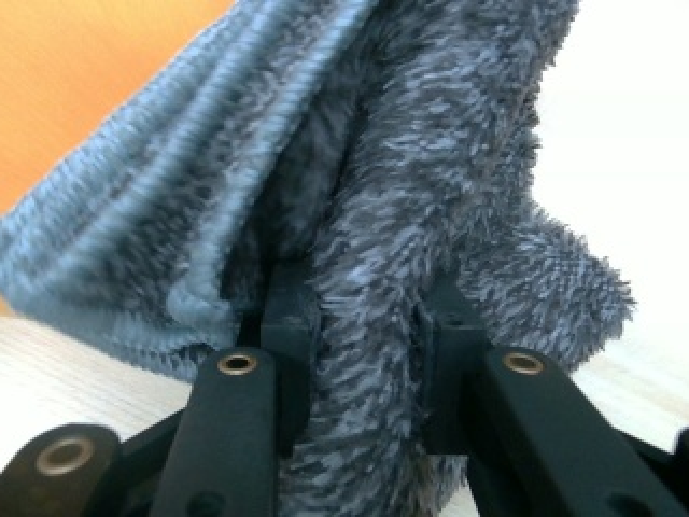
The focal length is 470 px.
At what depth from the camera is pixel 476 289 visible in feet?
0.356

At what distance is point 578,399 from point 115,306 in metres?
0.073

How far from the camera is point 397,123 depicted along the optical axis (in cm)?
8.7

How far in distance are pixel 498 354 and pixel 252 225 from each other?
0.157 ft

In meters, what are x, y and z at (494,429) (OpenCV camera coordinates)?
(0.021, 0.024, 0.067)

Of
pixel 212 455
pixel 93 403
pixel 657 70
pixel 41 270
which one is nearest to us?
pixel 212 455

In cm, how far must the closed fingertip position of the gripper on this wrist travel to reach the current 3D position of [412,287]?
3.1

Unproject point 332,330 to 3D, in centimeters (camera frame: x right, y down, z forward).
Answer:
(-0.2, 1.2, 8.0)

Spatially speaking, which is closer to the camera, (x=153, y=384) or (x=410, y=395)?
(x=410, y=395)

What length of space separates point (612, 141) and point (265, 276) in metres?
0.158

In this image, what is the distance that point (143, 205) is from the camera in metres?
0.076

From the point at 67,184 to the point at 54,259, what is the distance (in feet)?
0.042

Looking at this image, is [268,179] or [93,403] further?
[93,403]

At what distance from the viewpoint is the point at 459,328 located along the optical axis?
7.5cm

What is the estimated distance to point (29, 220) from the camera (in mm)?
75

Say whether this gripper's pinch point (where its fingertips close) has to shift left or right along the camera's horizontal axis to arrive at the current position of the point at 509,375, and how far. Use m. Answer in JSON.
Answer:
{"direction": "right", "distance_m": 0.022}

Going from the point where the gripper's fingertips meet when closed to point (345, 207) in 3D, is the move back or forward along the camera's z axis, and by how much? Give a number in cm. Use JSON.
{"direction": "back", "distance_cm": 2.4}

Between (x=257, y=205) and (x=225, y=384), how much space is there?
35 millimetres

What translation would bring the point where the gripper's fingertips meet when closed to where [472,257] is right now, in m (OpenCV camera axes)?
(0.030, -0.007, 0.001)

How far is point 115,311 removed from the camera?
0.261ft

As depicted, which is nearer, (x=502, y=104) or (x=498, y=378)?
(x=498, y=378)

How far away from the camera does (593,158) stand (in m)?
0.181

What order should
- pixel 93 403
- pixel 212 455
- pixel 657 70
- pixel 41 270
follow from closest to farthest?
pixel 212 455
pixel 41 270
pixel 93 403
pixel 657 70

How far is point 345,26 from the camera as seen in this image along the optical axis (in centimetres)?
8.0

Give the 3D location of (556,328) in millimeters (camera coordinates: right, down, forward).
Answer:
(48, 16, 110)

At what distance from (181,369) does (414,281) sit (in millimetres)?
46

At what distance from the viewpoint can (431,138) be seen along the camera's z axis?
8.6 cm
